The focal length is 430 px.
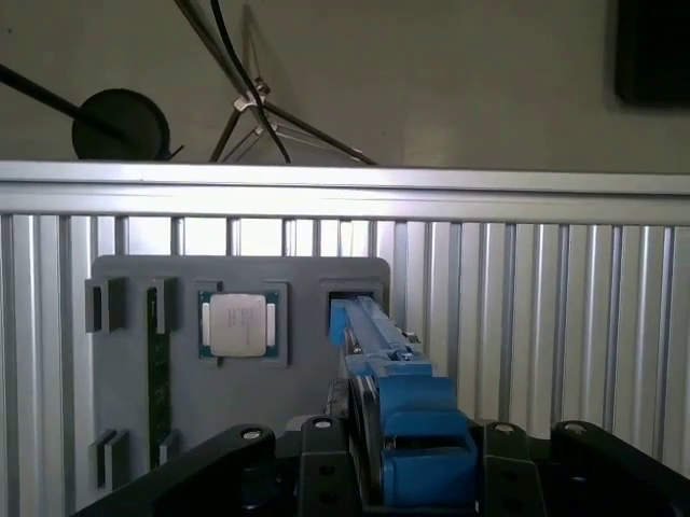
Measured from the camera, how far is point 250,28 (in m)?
1.133

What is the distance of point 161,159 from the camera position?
3.421 ft

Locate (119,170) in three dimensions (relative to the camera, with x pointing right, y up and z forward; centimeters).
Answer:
(-16.3, 6.8, 30.7)

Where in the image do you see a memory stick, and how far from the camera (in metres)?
(157, 367), 0.283 metres

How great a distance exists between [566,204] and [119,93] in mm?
1088

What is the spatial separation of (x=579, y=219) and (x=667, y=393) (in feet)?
0.484

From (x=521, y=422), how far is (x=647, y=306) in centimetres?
13.1

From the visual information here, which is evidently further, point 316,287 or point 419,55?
point 419,55

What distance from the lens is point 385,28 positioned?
1153mm

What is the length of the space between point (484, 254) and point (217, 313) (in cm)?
19.7

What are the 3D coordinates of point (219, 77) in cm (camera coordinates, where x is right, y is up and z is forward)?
(-33.1, 49.6, 112.1)

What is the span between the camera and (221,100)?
1.118m

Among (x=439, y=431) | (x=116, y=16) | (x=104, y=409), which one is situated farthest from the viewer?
(x=116, y=16)

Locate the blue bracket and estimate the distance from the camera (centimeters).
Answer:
(372, 339), 16.7 centimeters

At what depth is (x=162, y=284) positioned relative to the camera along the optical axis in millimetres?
276

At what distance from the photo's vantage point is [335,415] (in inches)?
4.94

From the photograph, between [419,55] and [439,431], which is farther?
[419,55]

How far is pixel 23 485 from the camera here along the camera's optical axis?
11.48 inches

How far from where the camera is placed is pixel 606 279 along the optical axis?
1.052 ft

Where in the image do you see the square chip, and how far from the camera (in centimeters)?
(238, 324), 29.0 centimeters
